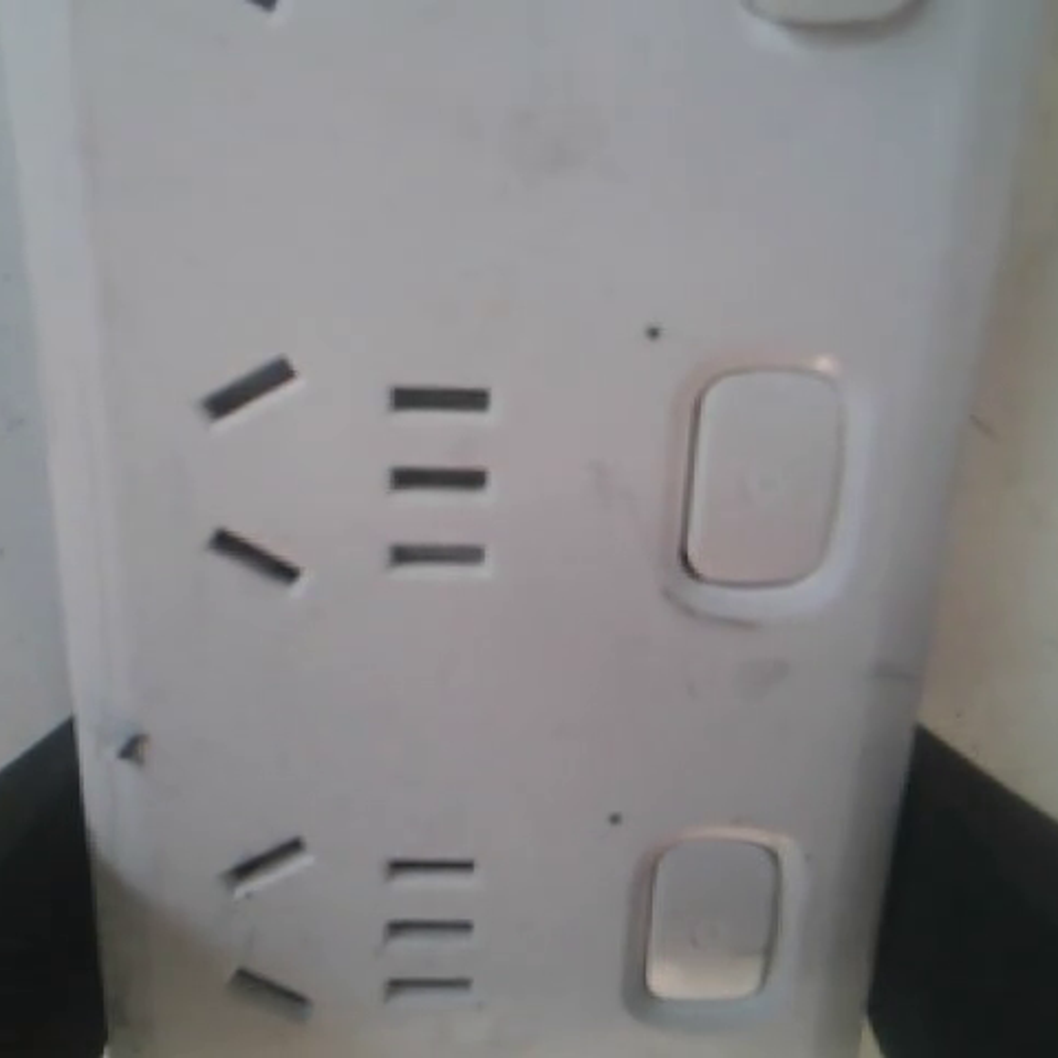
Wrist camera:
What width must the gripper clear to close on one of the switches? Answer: A gripper closing on one of the switches needs an opening of about 1.0 cm.
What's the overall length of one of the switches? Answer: From one end to the other, one of the switches is roughly 1.6 cm.
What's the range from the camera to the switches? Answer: Measured from the camera, the switches are 7.7 cm away.
